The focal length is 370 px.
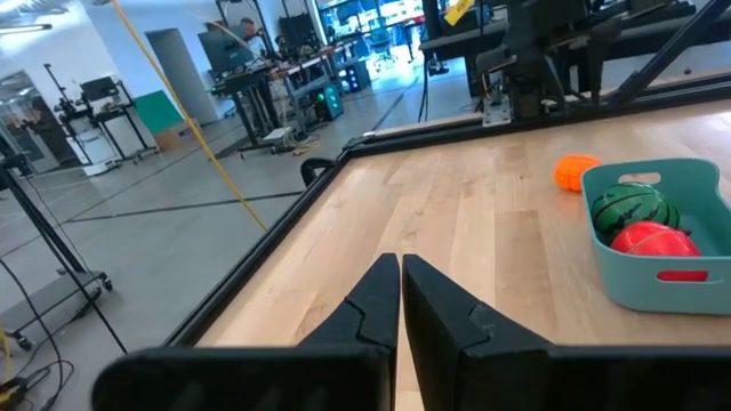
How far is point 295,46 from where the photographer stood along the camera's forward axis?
450.0 cm

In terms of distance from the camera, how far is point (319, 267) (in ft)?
1.49

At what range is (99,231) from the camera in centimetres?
342.9

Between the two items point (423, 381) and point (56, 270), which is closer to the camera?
point (423, 381)

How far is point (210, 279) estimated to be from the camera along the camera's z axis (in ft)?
6.84

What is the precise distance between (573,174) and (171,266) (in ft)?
8.16

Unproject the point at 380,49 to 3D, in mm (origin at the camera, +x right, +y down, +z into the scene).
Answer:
(166, -2131, 4930)

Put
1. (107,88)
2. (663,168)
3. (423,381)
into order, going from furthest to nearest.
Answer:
1. (107,88)
2. (663,168)
3. (423,381)

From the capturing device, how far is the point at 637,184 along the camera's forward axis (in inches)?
12.78

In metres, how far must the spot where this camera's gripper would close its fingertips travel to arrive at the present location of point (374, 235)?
0.38

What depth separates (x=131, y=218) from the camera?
3.48 metres

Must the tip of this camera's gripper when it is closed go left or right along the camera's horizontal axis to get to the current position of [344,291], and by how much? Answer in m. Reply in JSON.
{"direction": "left", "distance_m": 0.036}

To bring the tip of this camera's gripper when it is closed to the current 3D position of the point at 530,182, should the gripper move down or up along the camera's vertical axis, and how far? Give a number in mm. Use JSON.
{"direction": "up", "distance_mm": 55}

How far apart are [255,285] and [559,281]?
33.6cm

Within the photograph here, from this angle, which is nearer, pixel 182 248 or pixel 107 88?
pixel 182 248

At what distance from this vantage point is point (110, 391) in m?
0.04

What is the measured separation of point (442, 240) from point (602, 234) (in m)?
0.16

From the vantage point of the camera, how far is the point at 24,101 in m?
4.96

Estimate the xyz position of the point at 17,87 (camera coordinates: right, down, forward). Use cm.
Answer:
(-468.4, -162.5, 489.4)

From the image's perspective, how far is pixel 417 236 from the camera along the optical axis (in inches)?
17.94

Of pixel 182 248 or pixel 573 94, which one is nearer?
pixel 573 94

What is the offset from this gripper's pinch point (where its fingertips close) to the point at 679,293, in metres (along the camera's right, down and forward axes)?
(0.202, 0.039, 0.140)

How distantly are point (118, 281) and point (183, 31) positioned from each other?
4267 mm

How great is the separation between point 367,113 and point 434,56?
309.1 centimetres

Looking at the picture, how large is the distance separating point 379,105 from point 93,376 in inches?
142.10

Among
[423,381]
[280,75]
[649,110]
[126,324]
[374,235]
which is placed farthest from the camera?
[280,75]

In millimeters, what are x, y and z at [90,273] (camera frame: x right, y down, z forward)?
(-1747, 406, 2301)
